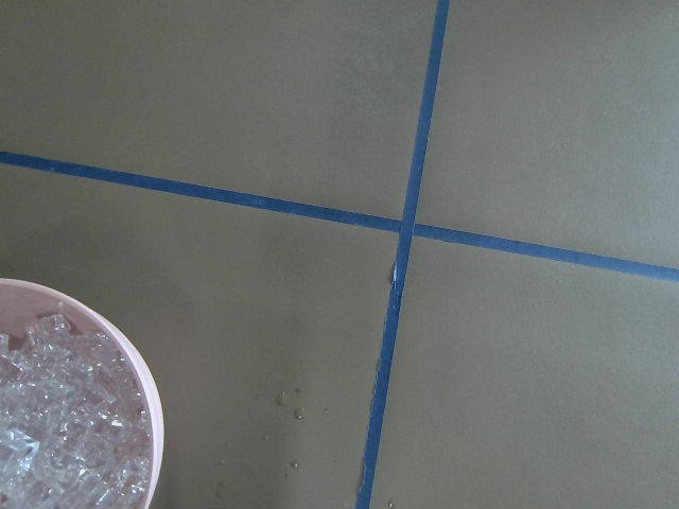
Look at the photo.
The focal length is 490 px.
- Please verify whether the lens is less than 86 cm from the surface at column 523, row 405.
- yes
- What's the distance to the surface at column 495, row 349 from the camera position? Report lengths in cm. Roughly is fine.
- 38 cm
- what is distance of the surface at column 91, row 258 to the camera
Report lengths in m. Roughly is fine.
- 0.39 m
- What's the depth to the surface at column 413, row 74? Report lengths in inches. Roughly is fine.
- 16 in
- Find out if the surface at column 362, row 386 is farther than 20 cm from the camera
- yes
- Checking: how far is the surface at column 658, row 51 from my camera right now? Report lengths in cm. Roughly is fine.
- 43 cm
